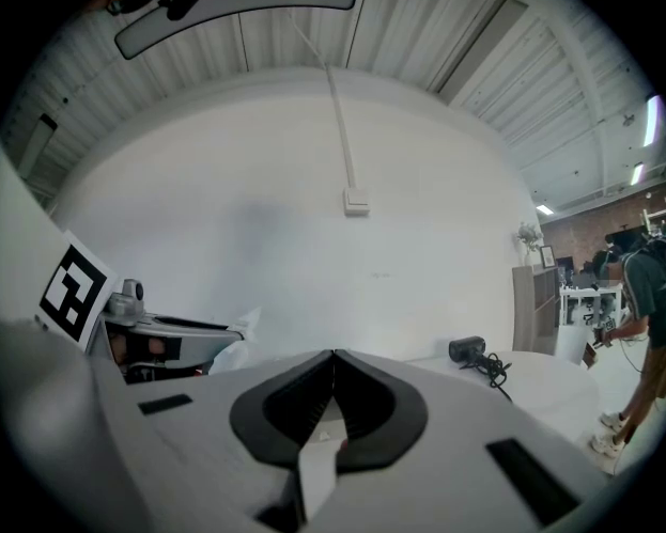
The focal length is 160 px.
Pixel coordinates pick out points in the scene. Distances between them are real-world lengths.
| the point at (x=250, y=202) / the point at (x=270, y=329) distance | 442 mm. |
| the point at (x=434, y=281) / the point at (x=429, y=297) distance | 68 mm. |
| the point at (x=341, y=137) / the point at (x=324, y=149) distance | 112 mm. |
| distance camera to the point at (x=324, y=149) | 580 mm. |
| depth order the point at (x=324, y=172) vs the point at (x=270, y=329) - farther | The point at (x=324, y=172). |
